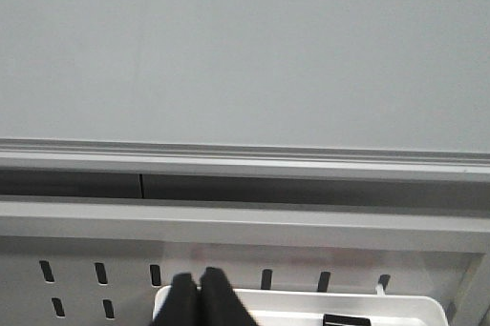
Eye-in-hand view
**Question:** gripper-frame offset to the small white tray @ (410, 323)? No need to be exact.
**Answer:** right: 15 cm, down: 15 cm, forward: 18 cm

